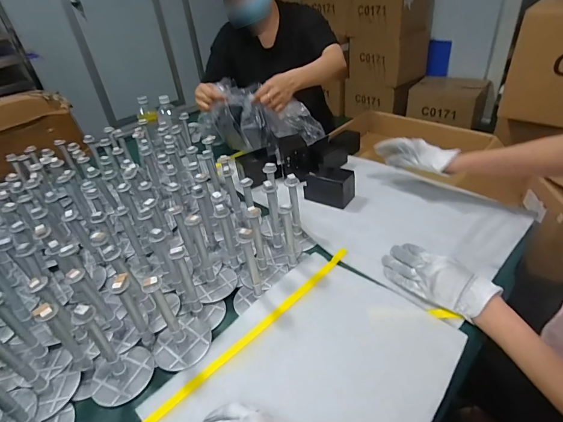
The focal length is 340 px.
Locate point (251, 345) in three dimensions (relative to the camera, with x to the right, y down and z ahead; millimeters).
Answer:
(-47, 213, 547)

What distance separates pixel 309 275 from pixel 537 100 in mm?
1080

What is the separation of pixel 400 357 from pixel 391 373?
28 millimetres

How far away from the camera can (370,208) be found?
32.03 inches

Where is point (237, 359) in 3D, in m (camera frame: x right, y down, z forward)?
(-0.068, 0.228, 0.527)

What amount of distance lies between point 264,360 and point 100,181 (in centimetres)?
56.8

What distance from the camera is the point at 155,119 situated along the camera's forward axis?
1.14 metres

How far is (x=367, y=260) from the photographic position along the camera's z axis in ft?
2.22

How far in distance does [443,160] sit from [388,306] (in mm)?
354

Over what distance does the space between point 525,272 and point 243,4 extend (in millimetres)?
1130

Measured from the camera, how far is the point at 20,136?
1.44 m

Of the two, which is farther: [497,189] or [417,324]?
[497,189]

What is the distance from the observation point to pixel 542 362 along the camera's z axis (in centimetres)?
44.7

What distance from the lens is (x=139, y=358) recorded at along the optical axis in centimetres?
55.2

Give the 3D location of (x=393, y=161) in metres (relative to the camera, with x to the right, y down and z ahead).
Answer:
(0.272, -0.120, 0.836)

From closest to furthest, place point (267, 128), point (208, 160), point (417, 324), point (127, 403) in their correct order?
1. point (127, 403)
2. point (417, 324)
3. point (208, 160)
4. point (267, 128)

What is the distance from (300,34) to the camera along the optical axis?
122.4cm

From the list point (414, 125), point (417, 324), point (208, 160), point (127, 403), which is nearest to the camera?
point (127, 403)

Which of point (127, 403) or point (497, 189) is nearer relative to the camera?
point (127, 403)

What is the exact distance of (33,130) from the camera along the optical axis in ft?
4.86

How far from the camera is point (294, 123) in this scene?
98.8 centimetres

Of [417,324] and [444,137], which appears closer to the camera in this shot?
[417,324]

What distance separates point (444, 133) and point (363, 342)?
96.4 cm
